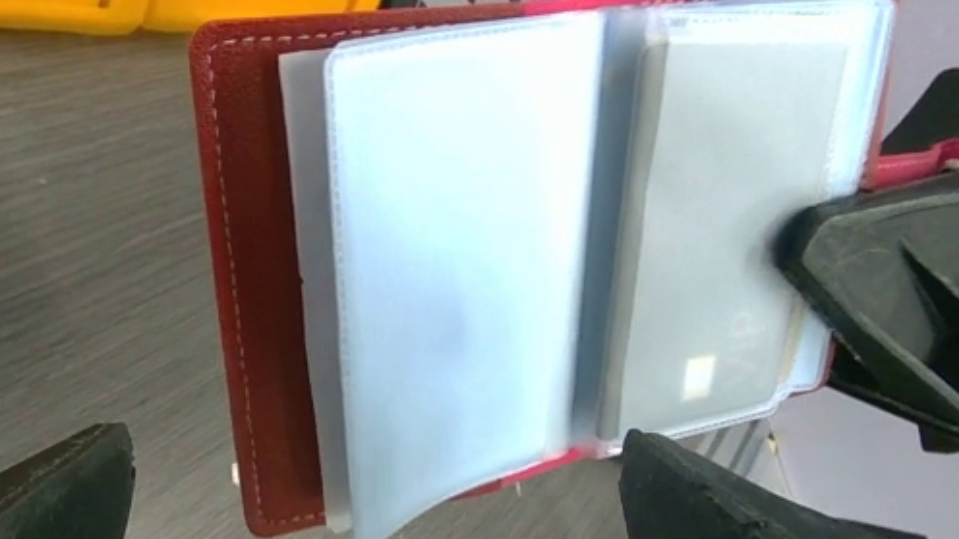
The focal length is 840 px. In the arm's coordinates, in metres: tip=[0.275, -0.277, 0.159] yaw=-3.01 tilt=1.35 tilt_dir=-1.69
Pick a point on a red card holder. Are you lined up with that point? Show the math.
Red card holder: at (236, 49)
Spot straight below the gripper: (354, 448)
Error right in the image ~ -0.045 m
Error up in the image ~ 0.052 m
Image right, in the arm's axes = (cos(yaw), sin(yaw)) = (cos(-3.01), sin(-3.01)) = (-0.991, -0.131)
Image up, in the arm's axes = (-sin(yaw), cos(yaw)) = (0.131, -0.991)
Move = error right * image right + error up * image up = -0.045 * (-0.991, -0.131) + 0.052 * (0.131, -0.991) = (0.051, -0.046) m
Target = tip + move = (0.275, -0.277) + (0.051, -0.046) = (0.326, -0.323) m
Length of the move = sqrt(0.051**2 + (-0.046)**2) = 0.069 m
Lined up (within 0.02 m)? 0.069 >= 0.02, so no
